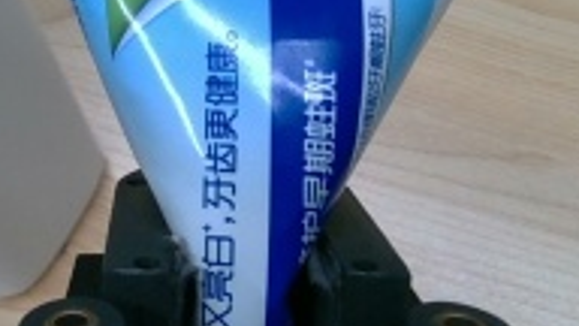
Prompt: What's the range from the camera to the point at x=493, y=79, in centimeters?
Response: 23.6 centimeters

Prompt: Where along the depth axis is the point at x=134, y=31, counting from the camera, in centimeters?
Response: 7.5 centimeters

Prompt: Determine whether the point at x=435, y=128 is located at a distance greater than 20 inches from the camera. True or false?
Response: False

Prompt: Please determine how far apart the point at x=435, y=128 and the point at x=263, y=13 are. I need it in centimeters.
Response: 16.2 centimeters

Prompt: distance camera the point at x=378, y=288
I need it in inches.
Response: 2.9 inches

